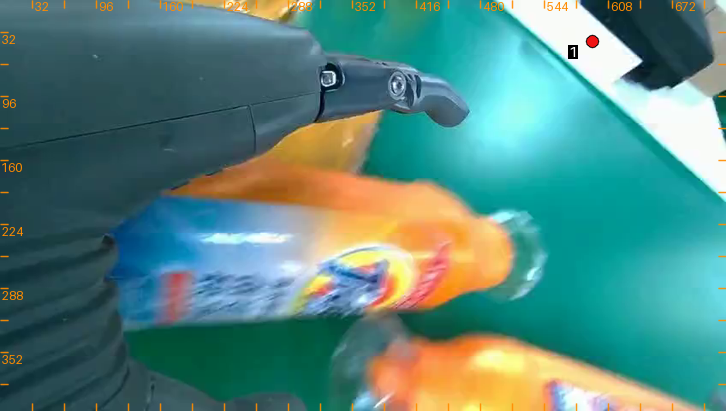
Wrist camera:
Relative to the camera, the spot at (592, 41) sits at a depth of 0.50 m.
